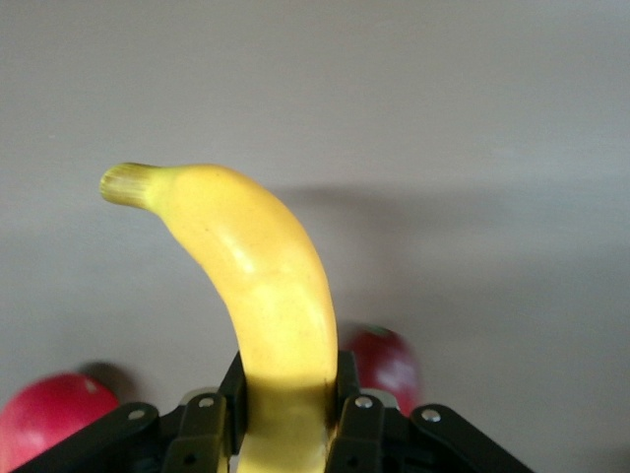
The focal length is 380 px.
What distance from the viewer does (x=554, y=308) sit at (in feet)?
0.92

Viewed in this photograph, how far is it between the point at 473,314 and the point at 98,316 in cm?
29.8

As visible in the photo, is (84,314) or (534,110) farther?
(84,314)

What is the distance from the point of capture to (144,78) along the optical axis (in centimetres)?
29.3

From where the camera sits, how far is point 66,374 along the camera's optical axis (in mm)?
282

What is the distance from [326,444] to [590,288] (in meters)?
0.25

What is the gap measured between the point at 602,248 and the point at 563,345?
0.252 ft

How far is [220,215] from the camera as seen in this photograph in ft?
0.41

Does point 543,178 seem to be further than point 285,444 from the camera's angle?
Yes

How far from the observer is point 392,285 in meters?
0.29

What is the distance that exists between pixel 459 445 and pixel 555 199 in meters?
0.24

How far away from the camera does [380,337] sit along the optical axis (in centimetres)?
25.7

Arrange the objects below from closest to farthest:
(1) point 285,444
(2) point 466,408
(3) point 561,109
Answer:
(1) point 285,444 → (3) point 561,109 → (2) point 466,408

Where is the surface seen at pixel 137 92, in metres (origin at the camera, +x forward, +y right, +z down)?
(0.294, -0.141, -0.116)

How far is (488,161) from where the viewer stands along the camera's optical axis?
0.911 feet

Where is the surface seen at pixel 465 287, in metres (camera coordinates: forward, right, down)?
(0.286, 0.110, 0.035)

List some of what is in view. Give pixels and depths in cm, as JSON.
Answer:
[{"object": "banana", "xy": [277, 286], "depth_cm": 12.3}]

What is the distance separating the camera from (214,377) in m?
0.31
